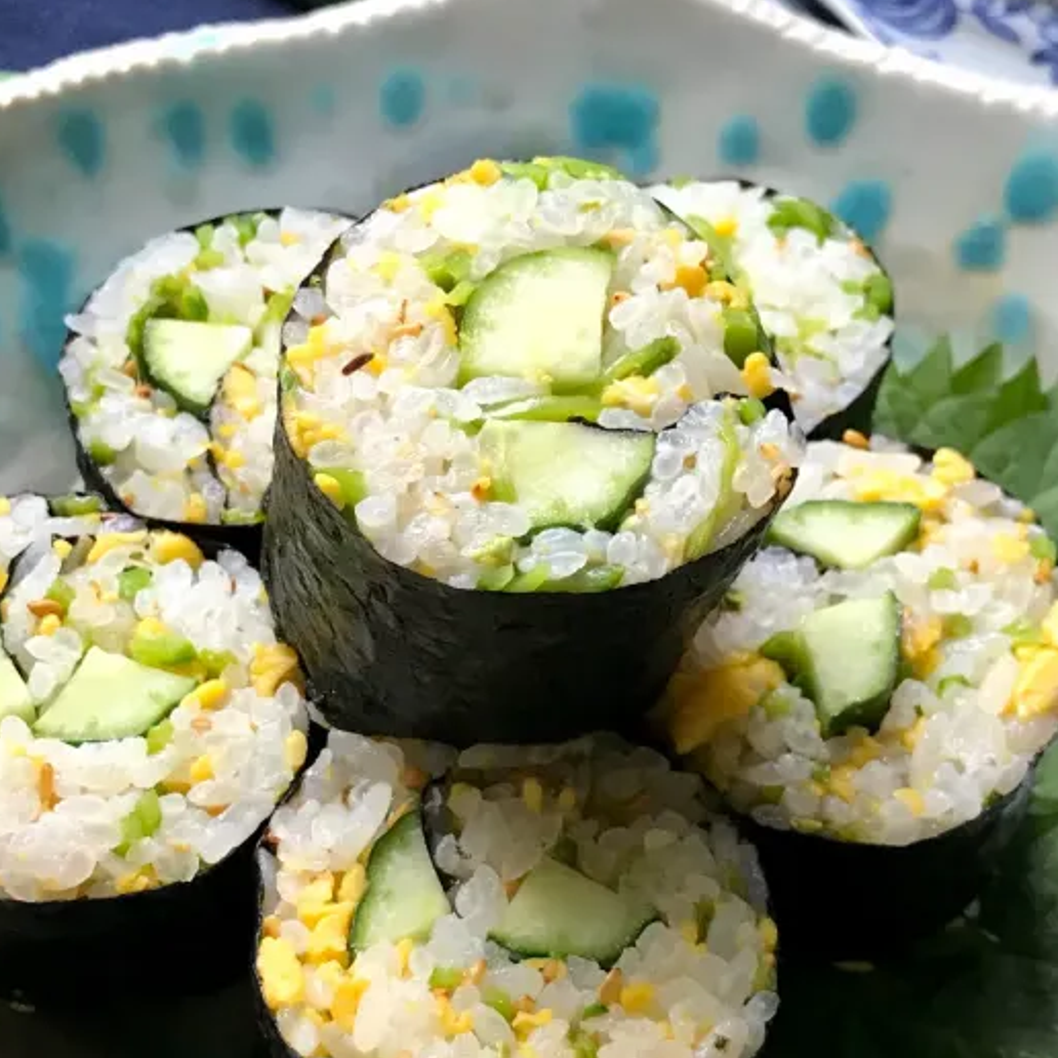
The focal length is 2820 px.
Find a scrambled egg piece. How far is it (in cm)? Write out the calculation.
Location: (716, 698)
Edges: (669, 728), (778, 663)
Apparent span = sqrt((778 - 669)^2 + (728 - 663)^2) = 127 px
Physical span ≈ 1.3 cm
Distance = focal length * physical span / apparent span = 2820 * 1.3 / 127 = 28.9 cm
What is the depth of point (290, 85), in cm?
32.1
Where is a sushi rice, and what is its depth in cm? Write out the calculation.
Location: (486, 995)
Edges: (265, 905), (774, 974)
Apparent span = sqrt((774 - 265)^2 + (974 - 905)^2) = 514 px
Physical span ≈ 4.8 cm
Distance = focal length * physical span / apparent span = 2820 * 4.8 / 514 = 26.3 cm
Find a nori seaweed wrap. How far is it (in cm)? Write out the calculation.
Location: (515, 456)
Edges: (421, 735), (609, 177)
Apparent span = sqrt((609 - 421)^2 + (735 - 177)^2) = 589 px
Physical span ≈ 5.3 cm
Distance = focal length * physical span / apparent span = 2820 * 5.3 / 589 = 25.4 cm
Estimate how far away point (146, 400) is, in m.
0.31
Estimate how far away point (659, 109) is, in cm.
33.0
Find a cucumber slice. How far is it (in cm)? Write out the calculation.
Location: (568, 470)
Edges: (489, 462), (646, 476)
Apparent span = sqrt((646 - 489)^2 + (476 - 462)^2) = 158 px
Physical span ≈ 1.4 cm
Distance = focal length * physical span / apparent span = 2820 * 1.4 / 158 = 25.0 cm
